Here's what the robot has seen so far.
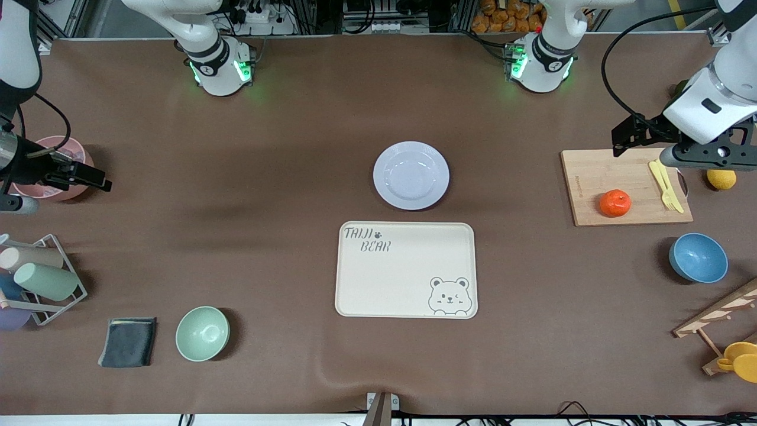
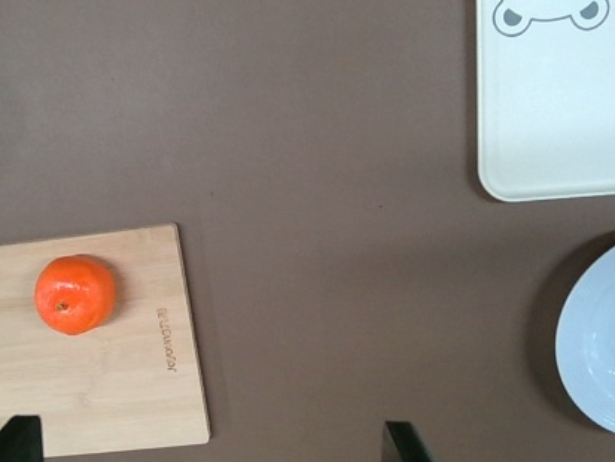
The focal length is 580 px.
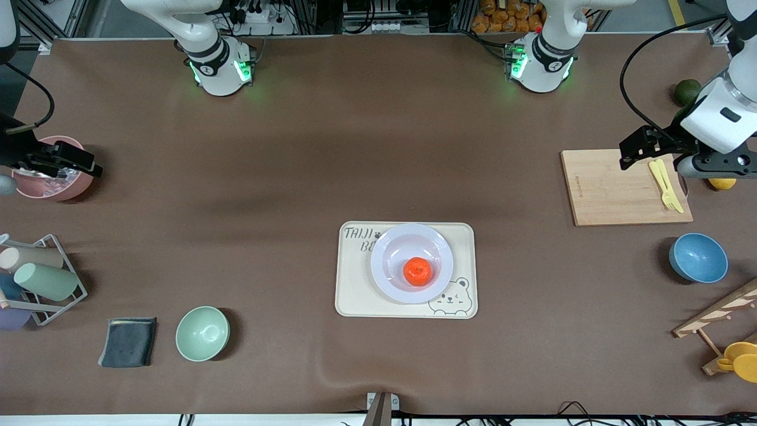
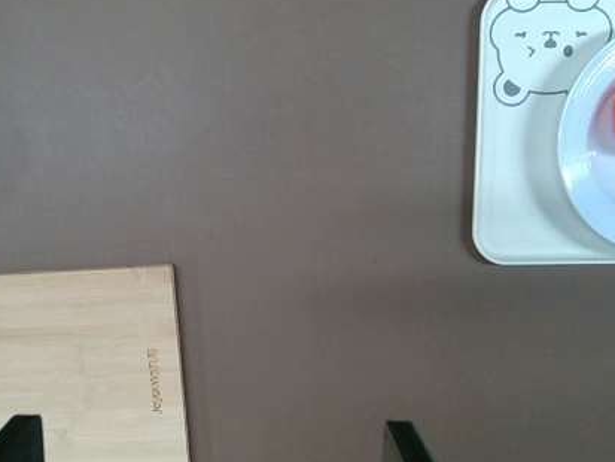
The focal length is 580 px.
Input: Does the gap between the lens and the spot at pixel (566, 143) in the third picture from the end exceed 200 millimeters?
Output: yes
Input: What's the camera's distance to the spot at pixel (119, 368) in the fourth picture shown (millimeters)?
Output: 571 millimeters
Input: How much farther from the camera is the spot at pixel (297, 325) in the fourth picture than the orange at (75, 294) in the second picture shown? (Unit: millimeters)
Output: 78 millimeters
